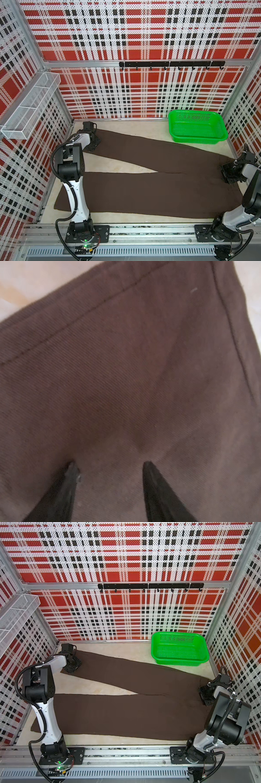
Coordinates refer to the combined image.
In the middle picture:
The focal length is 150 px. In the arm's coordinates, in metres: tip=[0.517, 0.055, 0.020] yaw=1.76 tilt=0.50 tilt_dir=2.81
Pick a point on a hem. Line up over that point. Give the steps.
Hem: at (5, 362)
Spot straight below the gripper: (108, 470)
Gap right in the picture: about -0.055 m
Gap up in the picture: about 0.063 m
Picture right, in the arm's axes = (cos(yaw), sin(yaw)) = (cos(1.76), sin(1.76)) = (-0.188, 0.982)
Picture up, in the arm's axes = (-sin(yaw), cos(yaw)) = (-0.982, -0.188)
Move = gap right * picture right + gap up * picture up = -0.055 * (-0.188, 0.982) + 0.063 * (-0.982, -0.188) = (-0.052, -0.066) m
New position = tip + move = (0.517, 0.055) + (-0.052, -0.066) = (0.465, -0.011) m
Distance to move = sqrt((-0.052)^2 + (-0.066)^2) = 0.084 m
Lined up before moving (within 0.02 m)? 0.084 >= 0.02, so no
